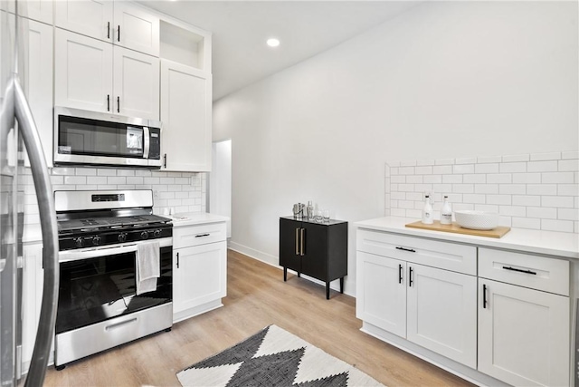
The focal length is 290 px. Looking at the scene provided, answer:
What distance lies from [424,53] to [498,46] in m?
0.57

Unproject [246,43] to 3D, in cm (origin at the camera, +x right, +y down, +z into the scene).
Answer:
(-50, -174, 335)

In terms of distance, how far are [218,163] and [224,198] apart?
28.3 inches

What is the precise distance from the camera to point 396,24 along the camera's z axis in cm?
279

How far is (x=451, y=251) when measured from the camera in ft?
6.17

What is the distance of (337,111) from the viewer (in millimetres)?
3348

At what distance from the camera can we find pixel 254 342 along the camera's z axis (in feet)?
7.43

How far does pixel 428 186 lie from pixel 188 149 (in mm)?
2292

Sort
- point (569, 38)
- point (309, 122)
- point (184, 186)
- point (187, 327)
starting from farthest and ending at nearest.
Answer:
1. point (309, 122)
2. point (184, 186)
3. point (187, 327)
4. point (569, 38)

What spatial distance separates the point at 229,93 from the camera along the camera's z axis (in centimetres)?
509

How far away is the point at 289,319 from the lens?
2.64 m

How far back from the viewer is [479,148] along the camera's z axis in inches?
89.0

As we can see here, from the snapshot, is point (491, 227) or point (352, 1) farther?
point (352, 1)

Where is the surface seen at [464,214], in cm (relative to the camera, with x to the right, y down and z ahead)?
(119, 14, 196)

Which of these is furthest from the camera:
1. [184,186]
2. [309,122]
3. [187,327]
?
[309,122]

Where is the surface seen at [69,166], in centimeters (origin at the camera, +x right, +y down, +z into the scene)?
(-174, -21, 228)

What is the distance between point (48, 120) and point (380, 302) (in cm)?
284

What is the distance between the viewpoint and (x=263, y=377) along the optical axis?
73.5 inches

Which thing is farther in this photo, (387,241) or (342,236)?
(342,236)

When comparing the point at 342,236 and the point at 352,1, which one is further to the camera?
the point at 342,236

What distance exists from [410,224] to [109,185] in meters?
2.58

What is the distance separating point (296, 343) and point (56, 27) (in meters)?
2.98

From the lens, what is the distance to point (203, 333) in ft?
7.81
